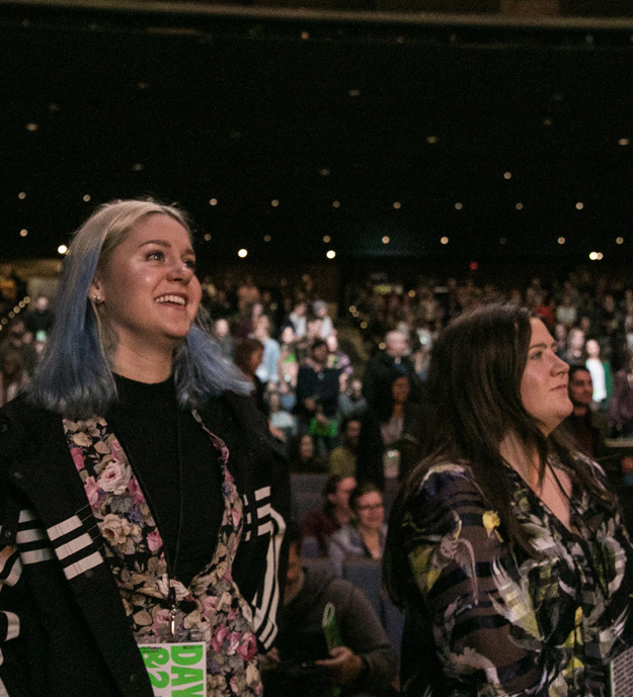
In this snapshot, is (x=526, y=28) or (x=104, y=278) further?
(x=526, y=28)

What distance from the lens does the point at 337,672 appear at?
7.94 feet

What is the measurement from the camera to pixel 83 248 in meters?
1.53

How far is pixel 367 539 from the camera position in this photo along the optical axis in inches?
157

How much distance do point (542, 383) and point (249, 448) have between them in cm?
51

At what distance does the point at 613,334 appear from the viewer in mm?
11352

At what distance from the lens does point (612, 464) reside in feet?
16.4

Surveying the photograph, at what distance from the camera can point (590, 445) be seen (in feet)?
13.9

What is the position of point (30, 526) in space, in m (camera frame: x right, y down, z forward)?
(-0.42, 0.26, 1.33)

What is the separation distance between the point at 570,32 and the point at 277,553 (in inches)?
364

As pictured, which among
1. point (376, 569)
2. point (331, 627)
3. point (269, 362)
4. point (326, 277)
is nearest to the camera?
point (331, 627)

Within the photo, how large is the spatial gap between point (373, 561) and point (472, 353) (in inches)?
75.0

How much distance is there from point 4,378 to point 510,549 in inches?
288

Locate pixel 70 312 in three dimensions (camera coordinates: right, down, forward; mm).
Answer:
(-417, -62, 1529)

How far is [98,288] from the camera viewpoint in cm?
155

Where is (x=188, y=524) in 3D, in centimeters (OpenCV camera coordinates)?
(-20, 27, 140)

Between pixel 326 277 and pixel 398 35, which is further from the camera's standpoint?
pixel 326 277

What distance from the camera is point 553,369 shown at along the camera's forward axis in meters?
1.55

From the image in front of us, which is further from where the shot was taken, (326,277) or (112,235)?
(326,277)

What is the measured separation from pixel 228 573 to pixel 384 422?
14.2 ft

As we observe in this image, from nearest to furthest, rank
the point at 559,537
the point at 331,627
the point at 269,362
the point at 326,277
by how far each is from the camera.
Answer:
1. the point at 559,537
2. the point at 331,627
3. the point at 269,362
4. the point at 326,277

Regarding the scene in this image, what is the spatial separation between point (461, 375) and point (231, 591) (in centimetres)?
53

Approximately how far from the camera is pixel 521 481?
1.50 metres
